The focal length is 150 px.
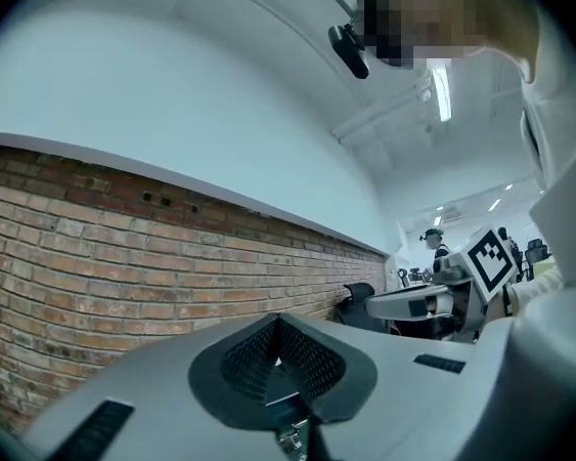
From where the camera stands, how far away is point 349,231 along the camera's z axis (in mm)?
1337

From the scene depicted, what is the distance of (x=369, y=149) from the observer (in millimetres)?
2430

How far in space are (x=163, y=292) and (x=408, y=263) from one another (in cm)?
619.7

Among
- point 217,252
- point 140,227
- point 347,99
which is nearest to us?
point 140,227

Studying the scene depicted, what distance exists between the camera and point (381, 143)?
7.529ft

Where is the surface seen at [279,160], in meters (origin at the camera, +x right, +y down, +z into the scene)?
(-0.047, -0.419, 0.879)

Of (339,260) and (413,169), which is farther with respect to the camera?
(413,169)

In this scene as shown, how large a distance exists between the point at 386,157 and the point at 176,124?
10.837 ft

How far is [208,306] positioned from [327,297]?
0.871 meters

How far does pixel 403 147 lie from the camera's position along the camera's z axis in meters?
2.450

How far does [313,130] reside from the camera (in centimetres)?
140.5

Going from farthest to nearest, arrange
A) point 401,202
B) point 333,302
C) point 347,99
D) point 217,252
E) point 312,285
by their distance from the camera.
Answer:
point 401,202 → point 347,99 → point 333,302 → point 312,285 → point 217,252

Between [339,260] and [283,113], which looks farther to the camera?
[339,260]

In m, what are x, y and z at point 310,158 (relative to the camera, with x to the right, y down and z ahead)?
(0.181, -0.577, 1.172)

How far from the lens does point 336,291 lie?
47.31 inches

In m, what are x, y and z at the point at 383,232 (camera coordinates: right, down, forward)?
(1.686, 0.017, 2.507)

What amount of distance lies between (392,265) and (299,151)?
8.418 feet

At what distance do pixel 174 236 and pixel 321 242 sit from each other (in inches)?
39.36

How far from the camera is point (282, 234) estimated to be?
93.5 centimetres

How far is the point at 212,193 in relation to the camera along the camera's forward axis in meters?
0.597

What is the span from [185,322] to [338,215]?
1209 mm

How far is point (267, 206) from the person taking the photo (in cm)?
73.6

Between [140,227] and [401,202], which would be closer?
[140,227]
